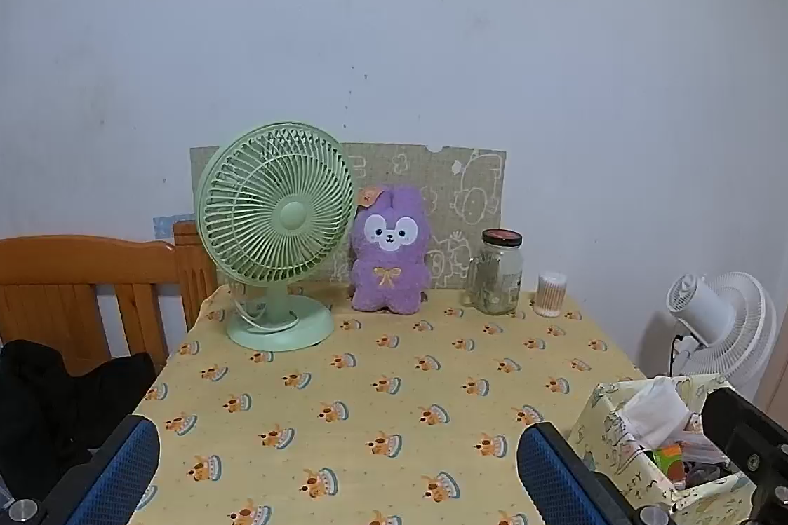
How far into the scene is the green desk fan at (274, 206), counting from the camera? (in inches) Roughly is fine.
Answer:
About 20 inches.
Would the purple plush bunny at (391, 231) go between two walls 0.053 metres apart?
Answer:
nope
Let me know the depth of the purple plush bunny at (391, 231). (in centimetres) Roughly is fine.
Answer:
Estimated at 73 centimetres.
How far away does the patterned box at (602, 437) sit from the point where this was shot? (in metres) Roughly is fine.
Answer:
Roughly 0.33 metres.
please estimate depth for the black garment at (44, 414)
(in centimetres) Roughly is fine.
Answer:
Estimated at 71 centimetres.
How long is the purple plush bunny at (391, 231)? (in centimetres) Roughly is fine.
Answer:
That's around 22 centimetres.
